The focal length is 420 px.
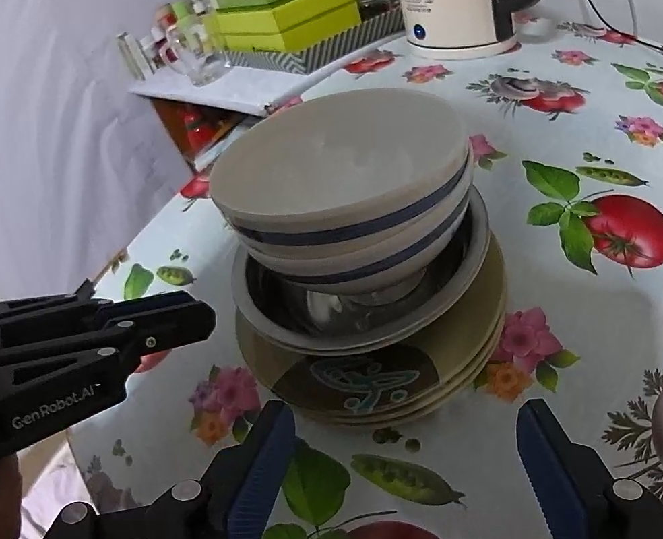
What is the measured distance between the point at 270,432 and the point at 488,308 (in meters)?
0.122

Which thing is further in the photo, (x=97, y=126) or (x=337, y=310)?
(x=97, y=126)

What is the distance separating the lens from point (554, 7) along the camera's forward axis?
549 mm

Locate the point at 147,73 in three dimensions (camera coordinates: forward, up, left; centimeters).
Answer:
(93.6, 51.6, 50.5)

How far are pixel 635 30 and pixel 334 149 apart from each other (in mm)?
646

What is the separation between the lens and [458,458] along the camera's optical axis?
0.173 meters

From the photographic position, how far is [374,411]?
16.9cm

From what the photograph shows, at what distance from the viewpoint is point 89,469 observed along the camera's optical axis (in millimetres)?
238

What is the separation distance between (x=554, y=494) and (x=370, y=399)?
10.5cm

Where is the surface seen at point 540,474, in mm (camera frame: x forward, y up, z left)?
(84, -51, -50)

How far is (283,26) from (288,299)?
468 millimetres

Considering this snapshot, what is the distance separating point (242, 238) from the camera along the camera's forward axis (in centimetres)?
16.2

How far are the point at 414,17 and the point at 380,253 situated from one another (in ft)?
1.381

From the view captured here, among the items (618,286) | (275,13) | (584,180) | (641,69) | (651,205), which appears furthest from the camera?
(275,13)

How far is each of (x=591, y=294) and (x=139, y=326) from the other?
0.758 feet

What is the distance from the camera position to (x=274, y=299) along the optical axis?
0.209 metres

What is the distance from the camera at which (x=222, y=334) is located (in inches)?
10.76

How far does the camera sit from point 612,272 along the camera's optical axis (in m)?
0.203

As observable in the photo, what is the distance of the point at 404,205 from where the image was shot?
0.134 meters

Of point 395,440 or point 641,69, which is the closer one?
point 395,440

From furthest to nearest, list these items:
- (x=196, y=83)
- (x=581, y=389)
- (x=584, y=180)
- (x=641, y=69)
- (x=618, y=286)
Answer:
(x=196, y=83)
(x=641, y=69)
(x=584, y=180)
(x=618, y=286)
(x=581, y=389)

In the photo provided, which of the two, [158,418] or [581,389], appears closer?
[581,389]

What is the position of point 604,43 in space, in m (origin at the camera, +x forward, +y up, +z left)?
(0.401, 0.312, -0.341)
